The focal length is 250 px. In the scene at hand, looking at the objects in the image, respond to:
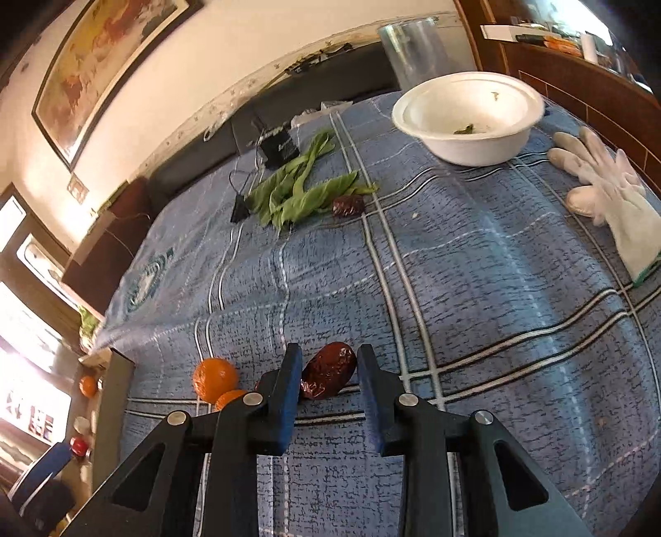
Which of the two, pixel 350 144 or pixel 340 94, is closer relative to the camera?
pixel 350 144

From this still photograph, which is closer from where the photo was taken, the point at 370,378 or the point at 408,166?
the point at 370,378

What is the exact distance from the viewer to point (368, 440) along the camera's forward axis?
107mm

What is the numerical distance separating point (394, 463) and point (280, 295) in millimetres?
135

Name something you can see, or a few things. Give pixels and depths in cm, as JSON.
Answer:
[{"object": "red date", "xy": [329, 370], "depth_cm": 11.9}]

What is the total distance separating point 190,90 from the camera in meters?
0.994

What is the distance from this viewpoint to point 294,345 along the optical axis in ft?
0.385

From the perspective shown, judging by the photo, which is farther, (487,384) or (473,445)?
(487,384)

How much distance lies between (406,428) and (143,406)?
0.853ft

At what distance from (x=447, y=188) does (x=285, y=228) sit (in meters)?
0.149

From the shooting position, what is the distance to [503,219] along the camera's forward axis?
13.7cm

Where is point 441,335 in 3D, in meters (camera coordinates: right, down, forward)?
(0.059, 0.025, 0.119)

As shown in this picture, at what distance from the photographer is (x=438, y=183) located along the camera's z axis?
178 millimetres

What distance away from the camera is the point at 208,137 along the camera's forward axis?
1.055 m

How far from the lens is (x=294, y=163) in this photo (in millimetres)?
303

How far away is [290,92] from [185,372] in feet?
3.890

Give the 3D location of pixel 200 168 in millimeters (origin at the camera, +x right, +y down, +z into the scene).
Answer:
(-692, -643, 1171)

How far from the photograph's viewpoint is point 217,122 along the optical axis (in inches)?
40.24
